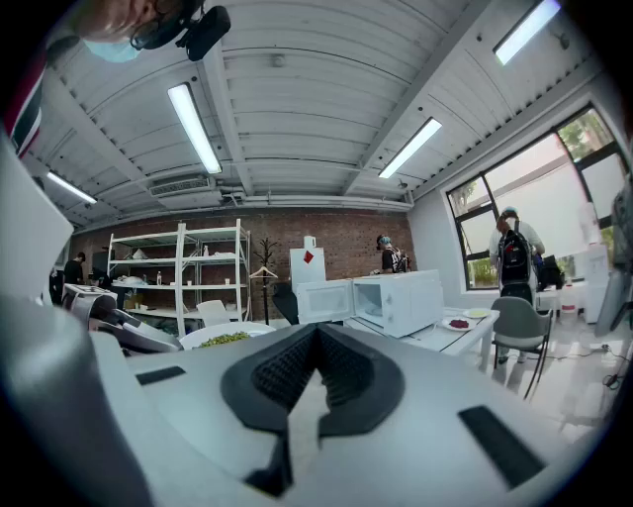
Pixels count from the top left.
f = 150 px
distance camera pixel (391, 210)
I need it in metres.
2.543

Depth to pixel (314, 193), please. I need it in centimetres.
238.3

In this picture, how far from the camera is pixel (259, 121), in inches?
41.7

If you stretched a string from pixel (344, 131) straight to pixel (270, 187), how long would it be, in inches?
52.3

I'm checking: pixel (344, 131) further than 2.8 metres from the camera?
No.

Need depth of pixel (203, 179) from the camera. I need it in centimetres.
137.4

